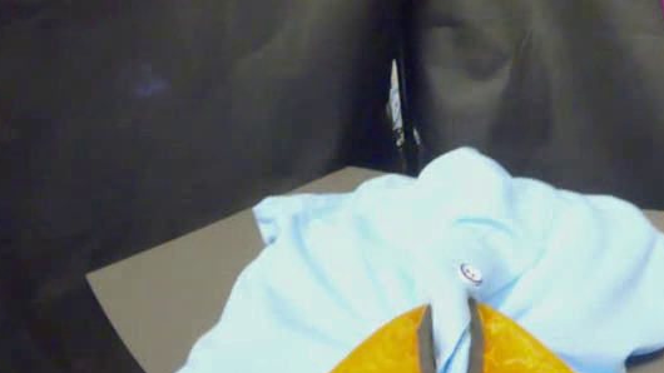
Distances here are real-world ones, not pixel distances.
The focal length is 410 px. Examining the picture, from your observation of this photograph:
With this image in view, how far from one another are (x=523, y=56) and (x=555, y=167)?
0.583 ft

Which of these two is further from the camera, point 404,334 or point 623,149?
point 623,149

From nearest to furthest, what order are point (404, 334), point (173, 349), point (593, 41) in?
point (404, 334) < point (173, 349) < point (593, 41)

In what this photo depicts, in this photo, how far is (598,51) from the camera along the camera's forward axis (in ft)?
1.228

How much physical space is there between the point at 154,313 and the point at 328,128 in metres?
0.305

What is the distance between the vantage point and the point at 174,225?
40.1cm

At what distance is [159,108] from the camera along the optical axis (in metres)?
0.362

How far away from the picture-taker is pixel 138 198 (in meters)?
0.375

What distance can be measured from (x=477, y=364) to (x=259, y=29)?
15.05 inches

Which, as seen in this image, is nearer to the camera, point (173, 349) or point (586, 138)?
point (173, 349)

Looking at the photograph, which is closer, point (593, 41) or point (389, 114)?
point (593, 41)

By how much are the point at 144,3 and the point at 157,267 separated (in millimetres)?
259

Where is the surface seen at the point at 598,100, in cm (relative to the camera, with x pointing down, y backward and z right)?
(-11.6, -40.4, 31.3)

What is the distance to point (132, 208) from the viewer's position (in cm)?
37.4

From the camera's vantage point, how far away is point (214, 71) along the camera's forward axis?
1.230ft

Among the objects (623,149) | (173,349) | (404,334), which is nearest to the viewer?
(404,334)

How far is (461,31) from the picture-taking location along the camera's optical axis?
1.542ft

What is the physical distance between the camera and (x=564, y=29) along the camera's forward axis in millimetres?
390

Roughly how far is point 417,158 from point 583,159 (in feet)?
0.770

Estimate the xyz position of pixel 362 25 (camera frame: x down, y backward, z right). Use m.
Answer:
(-0.205, -0.430, 0.026)

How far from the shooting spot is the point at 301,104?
17.00 inches

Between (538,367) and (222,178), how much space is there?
1.204 feet

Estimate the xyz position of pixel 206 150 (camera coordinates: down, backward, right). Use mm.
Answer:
(-37, -397, -127)
